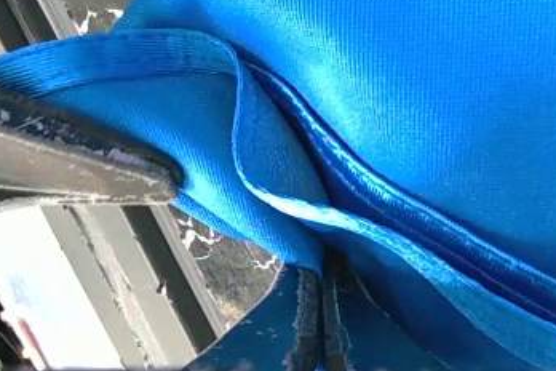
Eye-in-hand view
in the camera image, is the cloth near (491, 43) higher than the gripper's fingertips Yes.
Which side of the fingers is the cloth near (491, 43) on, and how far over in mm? Right 25mm.
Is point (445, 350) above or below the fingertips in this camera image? Below.
